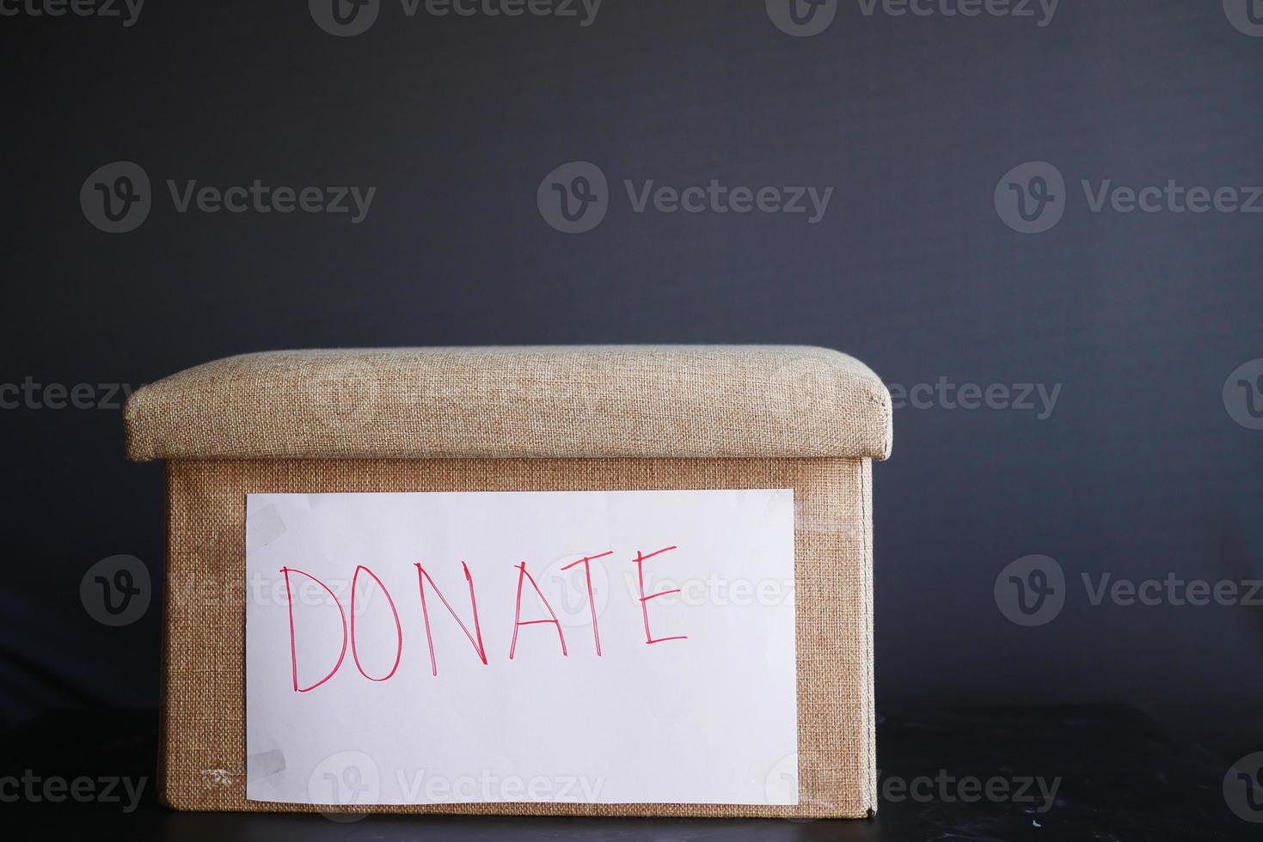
the box lid near [516, 403] camera range (millimetres) ... 802
the burlap fabric box camera range (millimetres) ... 809
the point at [517, 582] camera range (millimetres) ... 818
the point at [451, 703] camera range (millimetres) ... 817
the point at [525, 707] camera range (millimetres) ... 816
the point at [218, 457] camera range (millimetres) ... 821
the box lid near [516, 403]–the burlap fabric box near [511, 454] distance (millimetres) ... 28
Euclidean the point at [525, 707]–the point at [517, 582] (millimetres) ... 67
